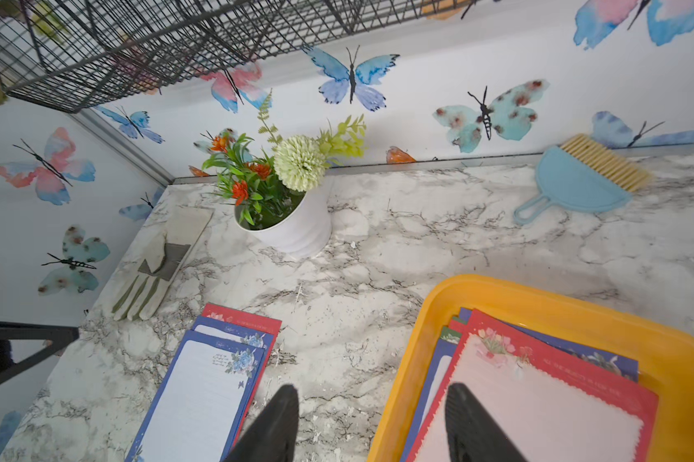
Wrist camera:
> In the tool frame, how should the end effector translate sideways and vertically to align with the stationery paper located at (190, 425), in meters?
0.248 left; 0.301 down
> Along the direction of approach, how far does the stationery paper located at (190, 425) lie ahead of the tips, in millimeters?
179
